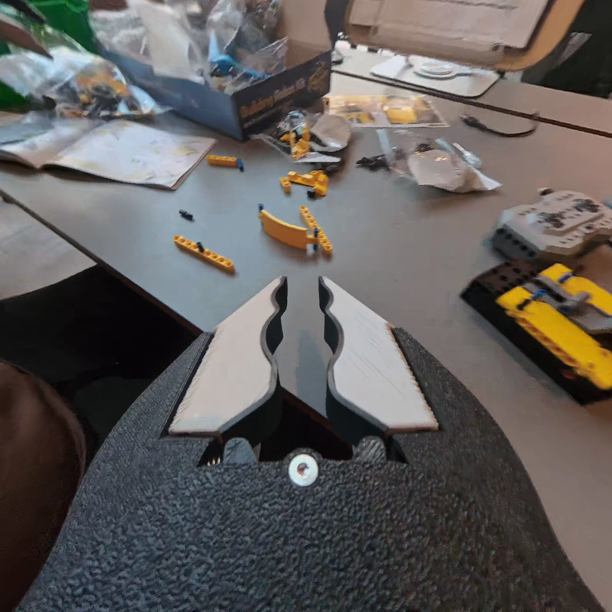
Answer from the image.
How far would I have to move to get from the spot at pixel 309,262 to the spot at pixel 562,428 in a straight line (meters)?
~0.216 meters
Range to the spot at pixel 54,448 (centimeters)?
~20.6 centimeters
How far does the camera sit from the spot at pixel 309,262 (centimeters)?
~24.4 centimeters
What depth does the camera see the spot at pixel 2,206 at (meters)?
~1.372 meters
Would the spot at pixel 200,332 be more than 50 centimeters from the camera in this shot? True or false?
false
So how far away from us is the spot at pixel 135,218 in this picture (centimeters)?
~27.5 centimeters
